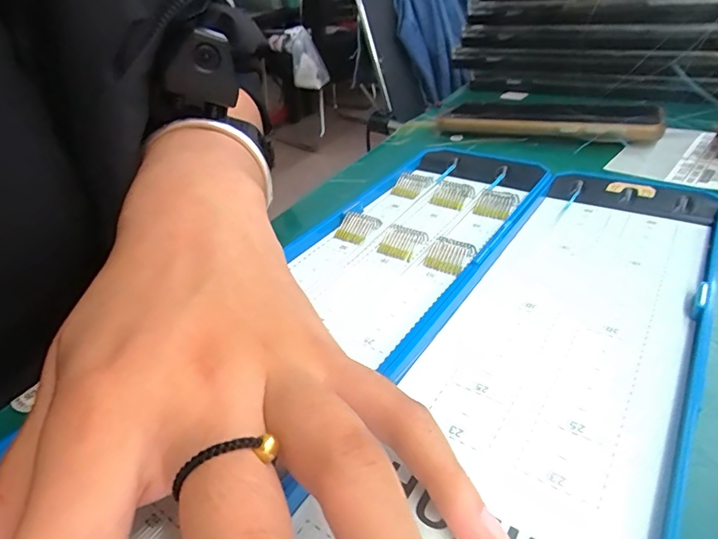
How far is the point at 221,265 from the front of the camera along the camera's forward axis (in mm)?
145

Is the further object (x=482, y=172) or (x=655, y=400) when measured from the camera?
(x=482, y=172)

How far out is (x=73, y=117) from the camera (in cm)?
19.4

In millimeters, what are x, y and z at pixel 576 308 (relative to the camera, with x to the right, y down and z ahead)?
(89, 16, 180)

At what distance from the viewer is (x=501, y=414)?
141 millimetres

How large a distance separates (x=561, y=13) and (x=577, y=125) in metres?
0.21

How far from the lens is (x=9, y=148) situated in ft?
0.57

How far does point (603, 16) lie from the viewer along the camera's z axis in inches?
17.48

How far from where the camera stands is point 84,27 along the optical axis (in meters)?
0.18

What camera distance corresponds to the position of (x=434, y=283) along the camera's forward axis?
20.5 centimetres

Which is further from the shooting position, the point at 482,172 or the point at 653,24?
the point at 653,24

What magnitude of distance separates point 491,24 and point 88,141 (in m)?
0.43

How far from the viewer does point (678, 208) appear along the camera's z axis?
0.760 feet

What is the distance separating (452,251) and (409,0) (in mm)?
723

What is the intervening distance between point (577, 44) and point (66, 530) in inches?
21.77

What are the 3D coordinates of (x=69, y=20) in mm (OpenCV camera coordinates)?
(-111, -95, 181)

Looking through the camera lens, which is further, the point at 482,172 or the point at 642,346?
the point at 482,172

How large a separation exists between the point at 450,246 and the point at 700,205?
0.440 ft

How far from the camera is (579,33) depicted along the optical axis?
45.9 cm

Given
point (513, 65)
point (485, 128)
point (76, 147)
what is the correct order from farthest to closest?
point (513, 65) > point (485, 128) > point (76, 147)

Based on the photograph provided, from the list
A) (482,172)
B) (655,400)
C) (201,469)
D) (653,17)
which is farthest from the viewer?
(653,17)

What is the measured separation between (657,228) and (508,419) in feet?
0.50

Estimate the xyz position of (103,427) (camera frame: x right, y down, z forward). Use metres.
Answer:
(-0.054, 0.034, 0.097)
